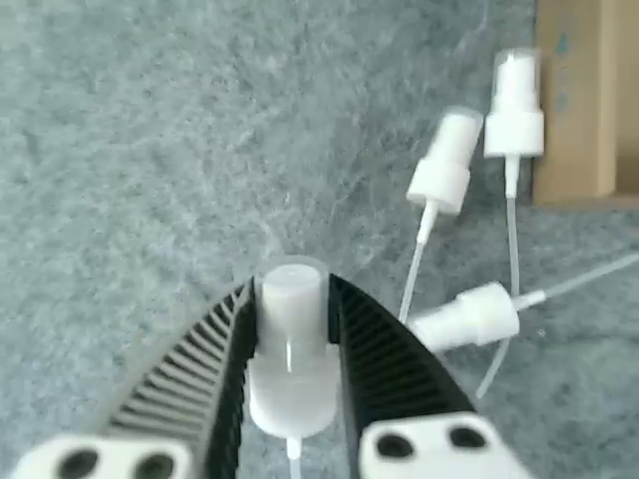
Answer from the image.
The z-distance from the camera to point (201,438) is 8 cm.
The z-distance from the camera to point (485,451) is 7 cm.
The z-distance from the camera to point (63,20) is 23 cm.
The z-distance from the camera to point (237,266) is 21 cm.
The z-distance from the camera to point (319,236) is 21 cm.
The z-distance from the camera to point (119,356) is 21 cm.
